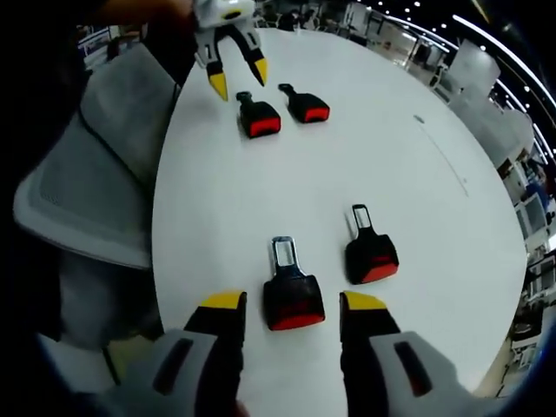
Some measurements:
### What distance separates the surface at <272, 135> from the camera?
Roughly 25.4 centimeters.

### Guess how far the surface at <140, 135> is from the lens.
The camera is 21.0 centimeters from the surface at <140, 135>.

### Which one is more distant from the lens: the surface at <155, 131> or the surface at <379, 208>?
Farther: the surface at <155, 131>

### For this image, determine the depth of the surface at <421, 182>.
Around 24.7 centimeters.

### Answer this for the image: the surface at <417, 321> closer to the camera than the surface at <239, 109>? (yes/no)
yes

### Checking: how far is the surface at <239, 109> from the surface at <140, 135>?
It comes to 18.0 centimeters.

